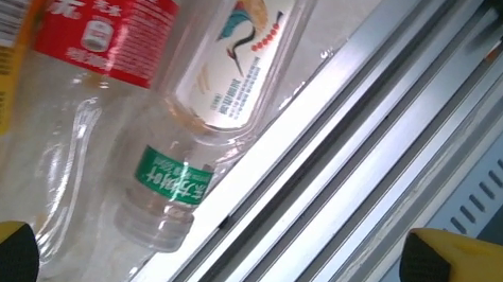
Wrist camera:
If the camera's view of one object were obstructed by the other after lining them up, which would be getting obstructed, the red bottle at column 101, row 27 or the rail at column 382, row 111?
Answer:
the rail
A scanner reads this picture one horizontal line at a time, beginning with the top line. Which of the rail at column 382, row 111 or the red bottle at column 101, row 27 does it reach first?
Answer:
the red bottle
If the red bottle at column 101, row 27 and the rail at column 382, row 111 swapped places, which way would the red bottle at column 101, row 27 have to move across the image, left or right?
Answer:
right
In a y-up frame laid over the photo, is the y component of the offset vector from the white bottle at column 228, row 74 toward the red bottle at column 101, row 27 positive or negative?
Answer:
positive
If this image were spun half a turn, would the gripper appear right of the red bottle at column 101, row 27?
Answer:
no
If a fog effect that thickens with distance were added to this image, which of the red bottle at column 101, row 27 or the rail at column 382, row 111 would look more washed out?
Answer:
the rail
